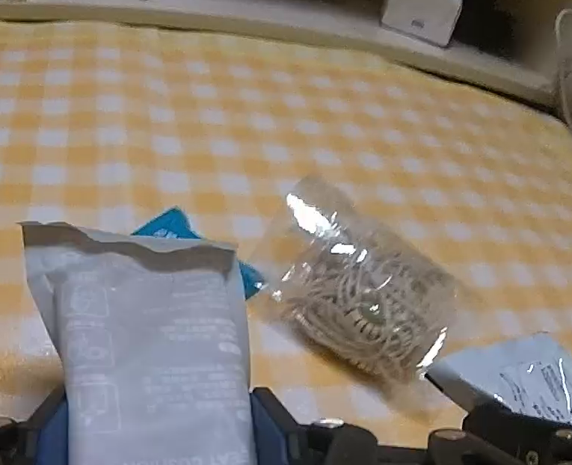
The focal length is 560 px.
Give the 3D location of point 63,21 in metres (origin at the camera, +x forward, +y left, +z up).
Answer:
(0.480, 0.205, 0.208)

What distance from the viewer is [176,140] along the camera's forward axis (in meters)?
0.377

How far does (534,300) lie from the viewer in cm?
36.2

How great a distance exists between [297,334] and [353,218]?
0.074 m

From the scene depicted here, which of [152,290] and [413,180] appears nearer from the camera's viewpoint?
[152,290]

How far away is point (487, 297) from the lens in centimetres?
34.8

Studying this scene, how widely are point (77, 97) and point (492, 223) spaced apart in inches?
12.87

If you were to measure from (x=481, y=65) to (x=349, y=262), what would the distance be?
47.9 cm

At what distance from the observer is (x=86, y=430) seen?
119mm

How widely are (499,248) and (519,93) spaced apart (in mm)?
364

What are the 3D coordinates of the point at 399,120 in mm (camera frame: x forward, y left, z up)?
(498, -106, 101)

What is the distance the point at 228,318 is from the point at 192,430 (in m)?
0.036

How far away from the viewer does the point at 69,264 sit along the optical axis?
0.154 meters

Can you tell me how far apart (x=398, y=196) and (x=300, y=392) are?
193 millimetres

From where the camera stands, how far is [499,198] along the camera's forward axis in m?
0.451

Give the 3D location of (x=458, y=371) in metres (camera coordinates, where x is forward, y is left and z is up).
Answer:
(0.200, -0.067, -0.050)

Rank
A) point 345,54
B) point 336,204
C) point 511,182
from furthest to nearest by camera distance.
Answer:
point 345,54 > point 511,182 > point 336,204

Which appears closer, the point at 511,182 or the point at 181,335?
the point at 181,335

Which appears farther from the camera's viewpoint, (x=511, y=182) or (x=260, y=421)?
(x=511, y=182)

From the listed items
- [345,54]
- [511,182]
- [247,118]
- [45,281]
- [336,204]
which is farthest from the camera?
[345,54]

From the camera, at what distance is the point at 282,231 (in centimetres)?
33.8

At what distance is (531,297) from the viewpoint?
1.189 ft

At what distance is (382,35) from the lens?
62.6cm
